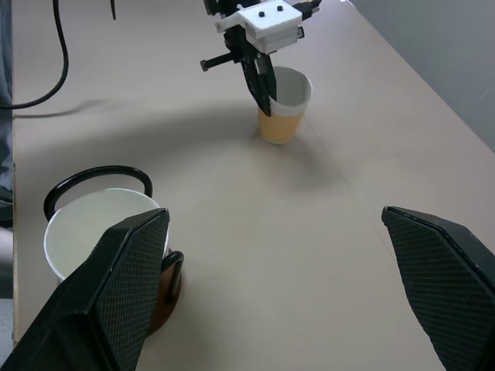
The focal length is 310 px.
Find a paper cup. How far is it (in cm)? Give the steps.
Position in the image: (295, 89)
Opposite edges: (270, 142), (296, 70)
Span in pixels = √((296 - 270)² + (142 - 70)²) = 77 px
True span ≈ 10.3 cm
Distance from the camera = focal length × true span / span in pixels = 310 × 10.3 / 77 = 41.5 cm
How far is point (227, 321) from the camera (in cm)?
29.2
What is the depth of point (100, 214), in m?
0.21
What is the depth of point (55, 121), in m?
0.38
